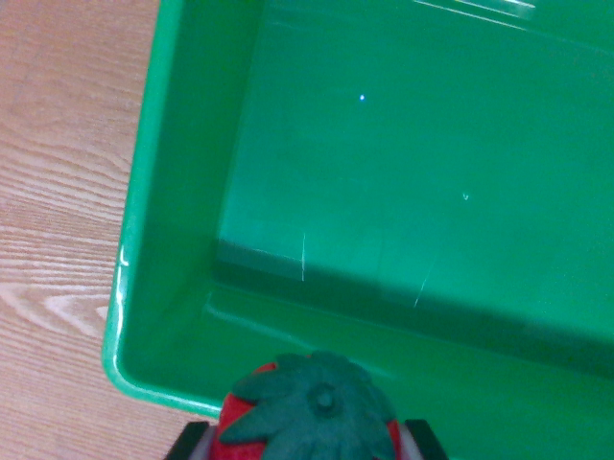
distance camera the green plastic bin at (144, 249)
20.8 cm.

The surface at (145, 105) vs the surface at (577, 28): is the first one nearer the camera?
Yes.

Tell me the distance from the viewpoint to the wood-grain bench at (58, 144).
28.3 cm.

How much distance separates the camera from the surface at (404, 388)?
26.2 cm.

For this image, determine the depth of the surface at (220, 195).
28.3 cm.

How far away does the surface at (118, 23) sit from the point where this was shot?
26.7 cm.

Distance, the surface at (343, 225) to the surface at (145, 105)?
12.7 cm.

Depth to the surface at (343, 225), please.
29.0 cm.

